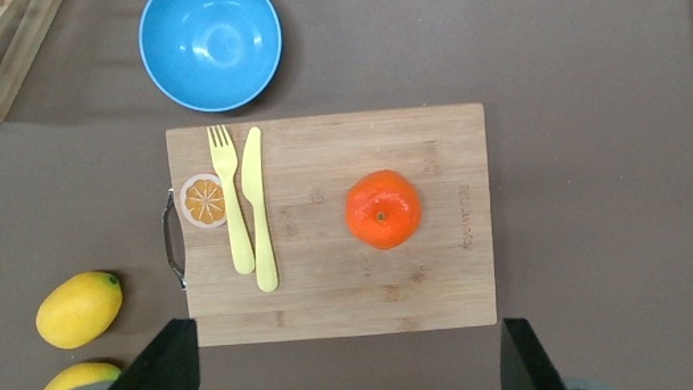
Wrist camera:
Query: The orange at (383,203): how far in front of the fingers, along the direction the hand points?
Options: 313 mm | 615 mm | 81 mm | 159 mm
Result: 313 mm
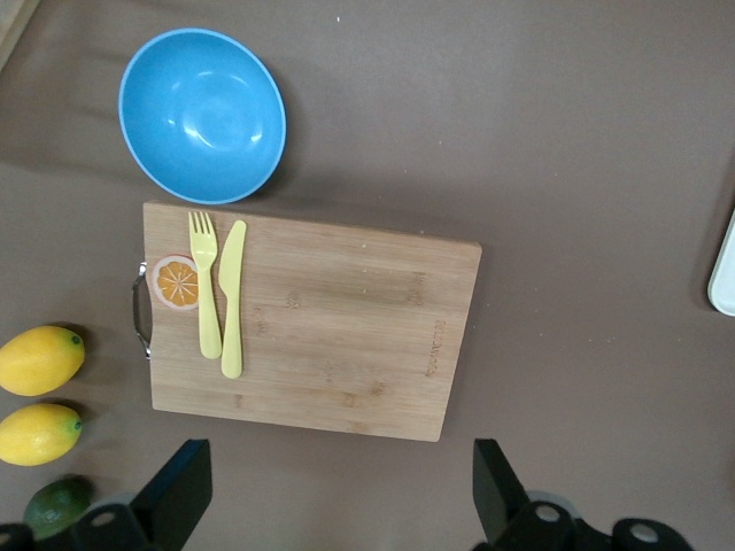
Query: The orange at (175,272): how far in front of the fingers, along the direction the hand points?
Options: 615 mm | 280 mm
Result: 280 mm
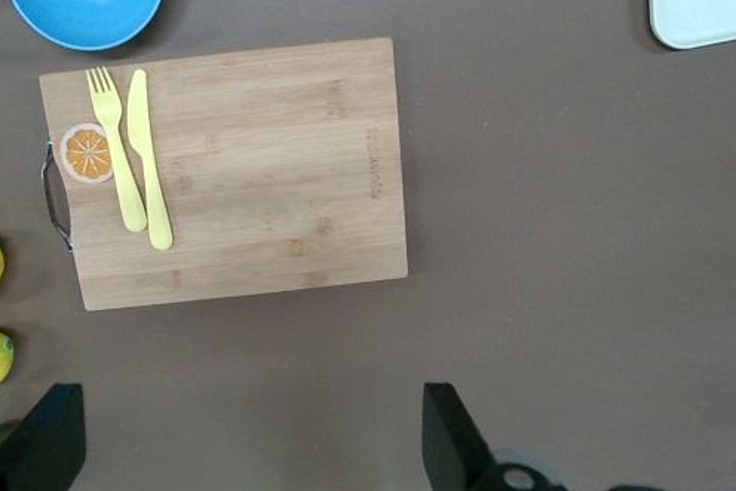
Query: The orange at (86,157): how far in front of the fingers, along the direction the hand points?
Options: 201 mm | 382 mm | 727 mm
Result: 382 mm
